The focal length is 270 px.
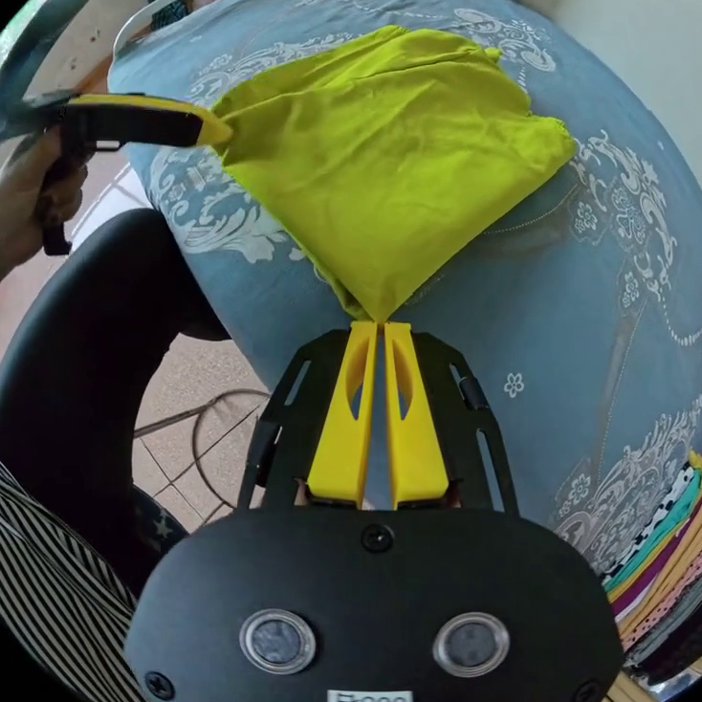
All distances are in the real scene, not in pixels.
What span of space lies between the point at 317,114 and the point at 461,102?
175 millimetres

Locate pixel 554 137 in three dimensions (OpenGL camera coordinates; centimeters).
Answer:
(24.9, 26.5, -20.2)

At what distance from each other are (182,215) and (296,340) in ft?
0.645

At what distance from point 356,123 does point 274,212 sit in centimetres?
12.6

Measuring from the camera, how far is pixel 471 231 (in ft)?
0.718

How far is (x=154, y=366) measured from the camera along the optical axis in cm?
29.9

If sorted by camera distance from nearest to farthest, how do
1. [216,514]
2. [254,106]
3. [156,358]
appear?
[254,106] → [156,358] → [216,514]

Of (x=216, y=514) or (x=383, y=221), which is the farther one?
(x=216, y=514)

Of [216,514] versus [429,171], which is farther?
[216,514]

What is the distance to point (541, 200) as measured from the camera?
0.240 metres

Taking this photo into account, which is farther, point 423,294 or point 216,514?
point 216,514

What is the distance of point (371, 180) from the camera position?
0.713 feet

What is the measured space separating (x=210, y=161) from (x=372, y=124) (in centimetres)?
19.2

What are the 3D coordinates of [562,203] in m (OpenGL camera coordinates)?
(0.267, 0.186, -0.239)

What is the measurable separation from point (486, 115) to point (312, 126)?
0.212m

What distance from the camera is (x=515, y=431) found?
240 millimetres

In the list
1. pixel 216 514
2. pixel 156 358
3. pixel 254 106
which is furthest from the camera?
pixel 216 514

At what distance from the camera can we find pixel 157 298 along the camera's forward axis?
26.3 cm

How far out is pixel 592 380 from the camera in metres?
0.237

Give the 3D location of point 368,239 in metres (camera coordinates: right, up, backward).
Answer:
(0.014, 0.095, -0.216)

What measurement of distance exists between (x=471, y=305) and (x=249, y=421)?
0.821m

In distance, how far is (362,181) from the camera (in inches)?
8.57

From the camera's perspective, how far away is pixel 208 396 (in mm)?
862
